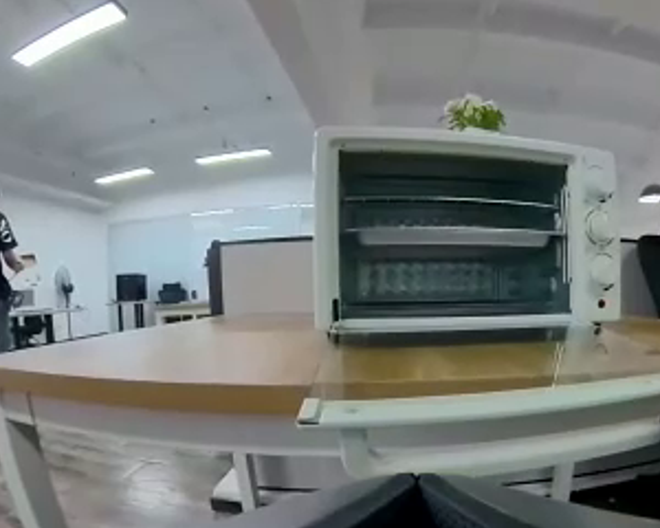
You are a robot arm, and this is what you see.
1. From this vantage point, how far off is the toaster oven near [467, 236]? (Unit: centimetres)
about 40.6 centimetres
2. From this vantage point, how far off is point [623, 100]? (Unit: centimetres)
about 347.2 centimetres
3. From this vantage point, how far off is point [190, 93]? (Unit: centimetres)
about 461.0 centimetres
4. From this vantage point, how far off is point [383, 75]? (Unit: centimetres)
about 419.7 centimetres
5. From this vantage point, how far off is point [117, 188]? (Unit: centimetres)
about 603.0 centimetres
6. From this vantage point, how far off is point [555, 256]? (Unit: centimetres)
about 40.9 centimetres
